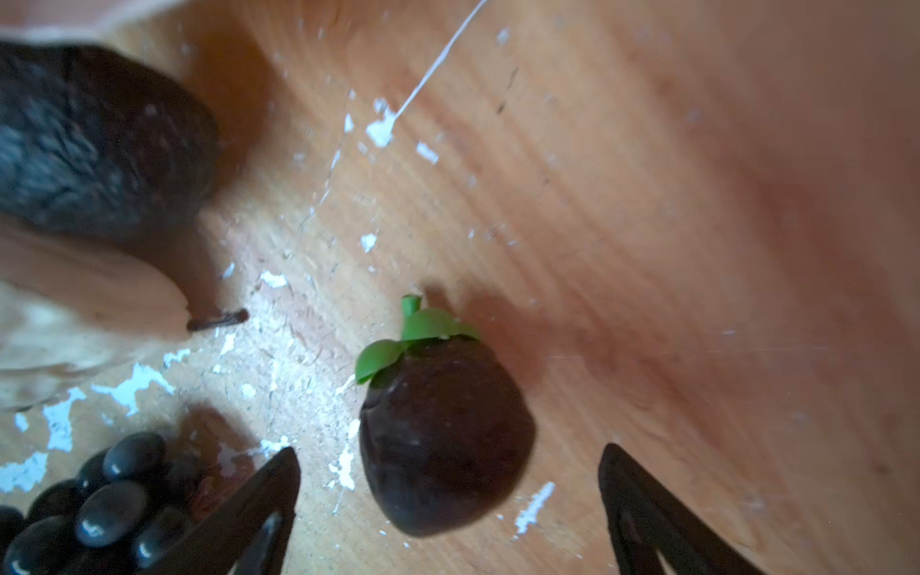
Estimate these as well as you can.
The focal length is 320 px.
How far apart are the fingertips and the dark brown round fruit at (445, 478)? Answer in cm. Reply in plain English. Right now, the dark brown round fruit at (445, 478) is 0.8 cm from the gripper tips.
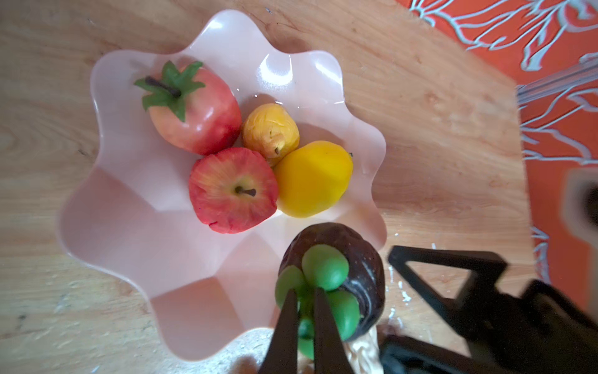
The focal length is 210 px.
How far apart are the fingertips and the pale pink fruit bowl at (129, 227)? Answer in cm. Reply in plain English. Right now, the pale pink fruit bowl is 12.7 cm from the gripper tips.
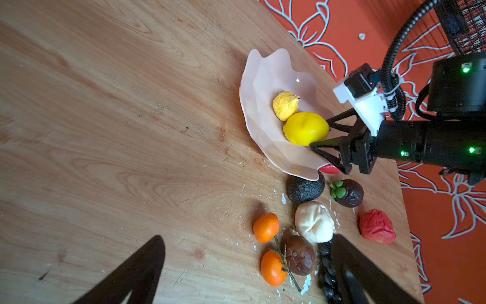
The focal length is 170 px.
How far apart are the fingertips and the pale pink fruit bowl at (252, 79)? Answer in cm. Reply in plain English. Right now, the pale pink fruit bowl is 28.4 cm from the gripper tips.
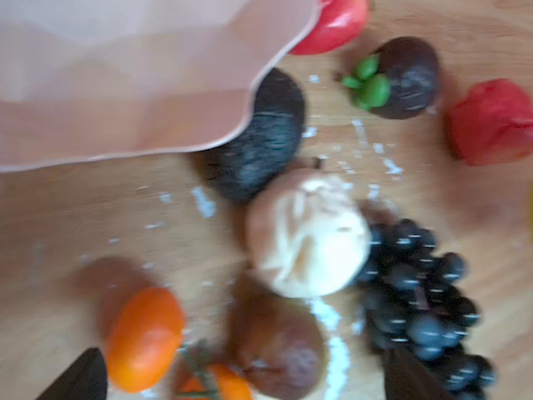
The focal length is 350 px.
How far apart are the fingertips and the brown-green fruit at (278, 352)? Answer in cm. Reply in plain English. Right now, the brown-green fruit at (278, 352) is 8.6 cm from the gripper tips.
